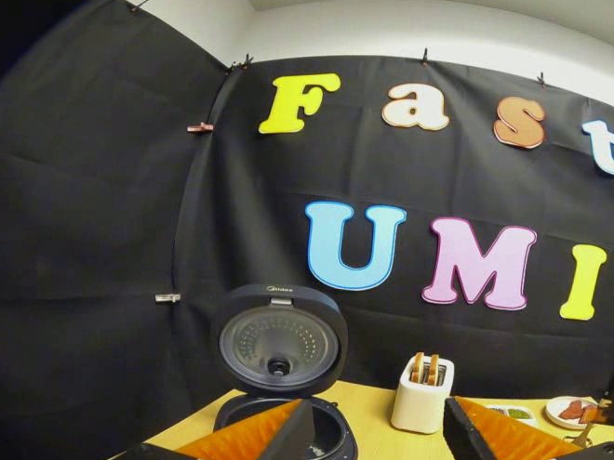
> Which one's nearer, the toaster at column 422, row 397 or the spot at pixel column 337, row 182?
toaster at column 422, row 397
